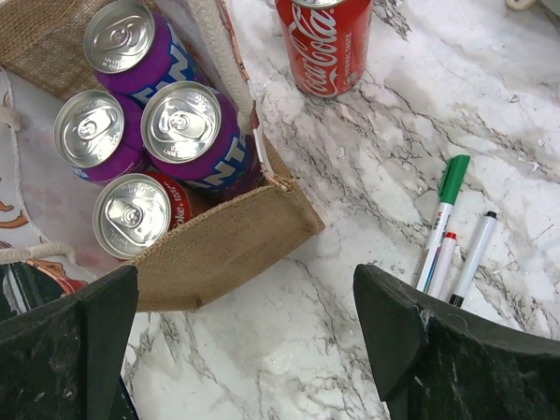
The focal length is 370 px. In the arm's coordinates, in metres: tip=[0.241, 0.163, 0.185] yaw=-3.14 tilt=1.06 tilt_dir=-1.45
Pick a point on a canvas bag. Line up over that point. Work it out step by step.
Canvas bag: pixel (233, 242)
Where the gripper would land: (293, 279)
Offset right in the image ≈ -0.025 m
Offset up in the image ≈ 0.020 m
Image right, in the arm's axes = (cos(yaw), sin(yaw)) = (cos(-3.14), sin(-3.14)) = (-1.000, -0.002)
Image up, in the arm's axes = (-sin(yaw), cos(yaw)) = (0.002, -1.000)
Move = offset right × image right + offset up × image up = -0.025 × (-1.000, -0.002) + 0.020 × (0.002, -1.000) = (0.025, -0.020) m
Target = tip + move = (0.241, 0.163) + (0.025, -0.020) = (0.266, 0.143) m
Distance to move = √(0.025² + (-0.020)²) = 0.032 m
Lined up before the move (within 0.02 m)? 0.032 ≥ 0.02, so no
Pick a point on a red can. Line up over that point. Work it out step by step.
Red can: pixel (326, 32)
Where the gripper would land: (293, 279)
Offset right in the image ≈ 0.036 m
Offset up in the image ≈ 0.154 m
Image right, in the arm's axes = (cos(yaw), sin(yaw)) = (cos(-3.14), sin(-3.14)) = (-1.000, -0.002)
Image up, in the arm's axes = (-sin(yaw), cos(yaw)) = (0.002, -1.000)
Move = offset right × image right + offset up × image up = 0.036 × (-1.000, -0.002) + 0.154 × (0.002, -1.000) = (-0.036, -0.154) m
Target = tip + move = (0.241, 0.163) + (-0.036, -0.154) = (0.205, 0.009) m
Distance to move = √((-0.036)² + (-0.154)²) = 0.158 m
Lined up before the move (within 0.02 m)? 0.158 ≥ 0.02, so no
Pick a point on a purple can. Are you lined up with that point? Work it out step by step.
Purple can: pixel (97, 123)
Where the gripper would land: (293, 279)
Offset right in the image ≈ -0.115 m
Offset up in the image ≈ 0.100 m
Image right, in the arm's axes = (cos(yaw), sin(yaw)) = (cos(-3.14), sin(-3.14)) = (-1.000, -0.002)
Image up, in the arm's axes = (-sin(yaw), cos(yaw)) = (0.002, -1.000)
Move = offset right × image right + offset up × image up = -0.115 × (-1.000, -0.002) + 0.100 × (0.002, -1.000) = (0.115, -0.100) m
Target = tip + move = (0.241, 0.163) + (0.115, -0.100) = (0.356, 0.063) m
Distance to move = √(0.115² + (-0.100)²) = 0.152 m
Lined up (within 0.02 m)? 0.152 ≥ 0.02, so no
